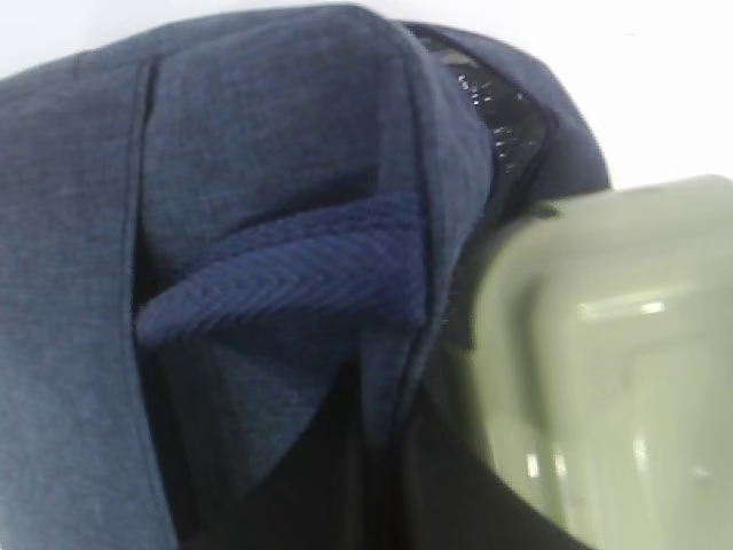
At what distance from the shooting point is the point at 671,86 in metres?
0.40

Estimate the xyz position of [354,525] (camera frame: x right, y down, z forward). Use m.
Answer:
(-0.001, 0.031, 0.066)

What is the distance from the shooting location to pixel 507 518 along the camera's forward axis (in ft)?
0.22

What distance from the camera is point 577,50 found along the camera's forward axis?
368 mm

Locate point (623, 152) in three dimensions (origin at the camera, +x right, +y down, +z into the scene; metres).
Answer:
(0.175, -0.071, 0.386)

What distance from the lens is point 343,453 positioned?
82 millimetres

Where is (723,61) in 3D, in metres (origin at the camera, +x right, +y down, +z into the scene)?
(0.262, -0.144, 0.417)

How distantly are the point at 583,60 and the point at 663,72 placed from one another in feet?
0.23

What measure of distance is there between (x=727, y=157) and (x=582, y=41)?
0.505 feet

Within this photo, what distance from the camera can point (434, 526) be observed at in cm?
6.5

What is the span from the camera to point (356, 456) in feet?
0.27

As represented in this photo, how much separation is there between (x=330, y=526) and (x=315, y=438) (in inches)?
0.90

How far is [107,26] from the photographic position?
0.27m

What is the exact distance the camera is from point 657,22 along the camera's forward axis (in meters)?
0.39

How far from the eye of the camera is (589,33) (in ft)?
1.22
